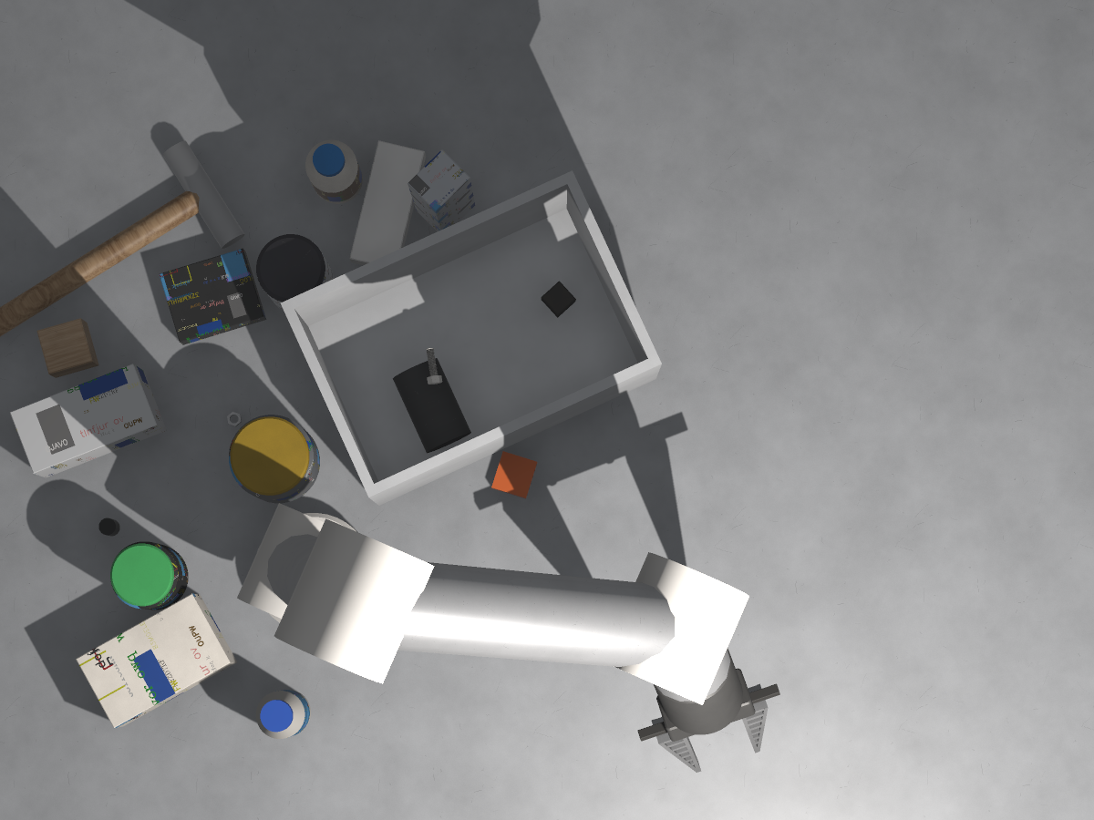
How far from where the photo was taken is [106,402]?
117.93 inches

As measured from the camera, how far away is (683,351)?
10.088 feet

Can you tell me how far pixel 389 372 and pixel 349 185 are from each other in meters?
0.194

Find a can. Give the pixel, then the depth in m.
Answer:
(291, 267), 2.959 m

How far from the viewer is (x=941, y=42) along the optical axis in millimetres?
3097

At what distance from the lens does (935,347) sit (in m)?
3.074

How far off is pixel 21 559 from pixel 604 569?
57.4 cm

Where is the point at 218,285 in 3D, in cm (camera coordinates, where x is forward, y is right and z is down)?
(305.1, -32.2, -12.2)

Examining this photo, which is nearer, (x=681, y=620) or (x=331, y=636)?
(x=331, y=636)

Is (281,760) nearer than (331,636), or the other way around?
(331,636)

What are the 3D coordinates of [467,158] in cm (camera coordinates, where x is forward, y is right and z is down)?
(309.0, -7.9, -25.0)

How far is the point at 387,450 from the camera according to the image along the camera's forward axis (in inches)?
120.67

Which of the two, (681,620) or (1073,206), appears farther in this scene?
(1073,206)

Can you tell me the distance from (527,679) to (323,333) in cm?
39.5

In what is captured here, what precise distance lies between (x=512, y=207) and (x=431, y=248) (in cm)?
8.6

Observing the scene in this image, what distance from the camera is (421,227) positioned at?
10.120 feet

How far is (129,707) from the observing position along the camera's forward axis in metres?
2.981

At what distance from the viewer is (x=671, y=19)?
10.169 feet

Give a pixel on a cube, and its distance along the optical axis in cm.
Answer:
[558,299], 305.1 cm
